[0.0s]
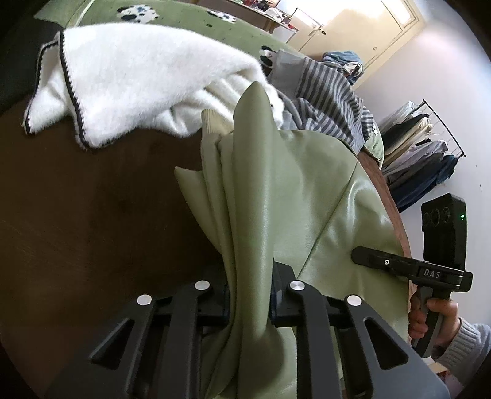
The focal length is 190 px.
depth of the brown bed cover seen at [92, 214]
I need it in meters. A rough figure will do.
0.13 m
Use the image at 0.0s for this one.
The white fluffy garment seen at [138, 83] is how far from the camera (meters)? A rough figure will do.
0.17 m
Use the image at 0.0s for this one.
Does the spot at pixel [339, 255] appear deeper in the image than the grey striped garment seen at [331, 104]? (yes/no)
no
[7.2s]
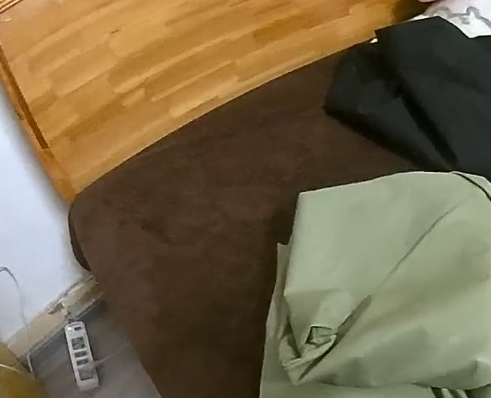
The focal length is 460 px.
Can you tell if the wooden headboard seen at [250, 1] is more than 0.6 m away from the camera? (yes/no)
yes
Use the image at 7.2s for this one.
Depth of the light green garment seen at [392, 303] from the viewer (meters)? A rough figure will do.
0.45 m
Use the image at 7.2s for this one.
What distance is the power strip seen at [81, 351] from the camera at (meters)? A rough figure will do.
1.08 m
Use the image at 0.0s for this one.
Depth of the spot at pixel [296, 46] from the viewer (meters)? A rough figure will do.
1.42 m
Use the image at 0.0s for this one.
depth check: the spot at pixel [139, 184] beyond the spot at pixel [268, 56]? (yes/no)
no
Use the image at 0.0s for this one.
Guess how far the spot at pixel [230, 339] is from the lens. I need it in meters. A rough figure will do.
0.07 m
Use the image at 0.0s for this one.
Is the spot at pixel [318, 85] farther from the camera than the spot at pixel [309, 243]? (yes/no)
yes
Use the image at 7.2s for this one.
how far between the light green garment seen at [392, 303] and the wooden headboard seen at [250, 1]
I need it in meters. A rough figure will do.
0.70 m
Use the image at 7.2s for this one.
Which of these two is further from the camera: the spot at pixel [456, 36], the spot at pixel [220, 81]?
the spot at pixel [220, 81]
